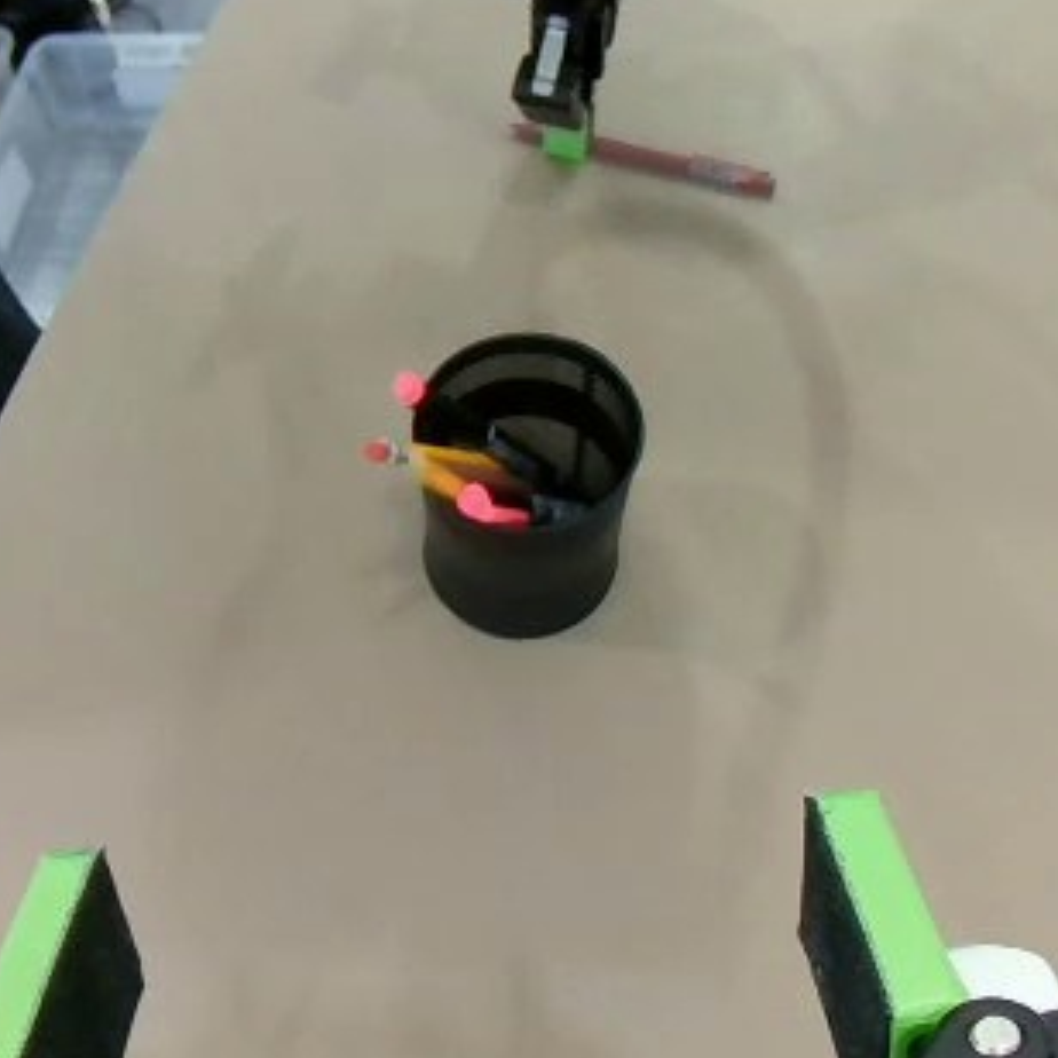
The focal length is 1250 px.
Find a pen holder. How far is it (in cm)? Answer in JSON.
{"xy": [534, 396], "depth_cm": 47.8}
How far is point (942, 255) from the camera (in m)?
0.600
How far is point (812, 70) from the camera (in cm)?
66.4
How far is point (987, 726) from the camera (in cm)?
48.4
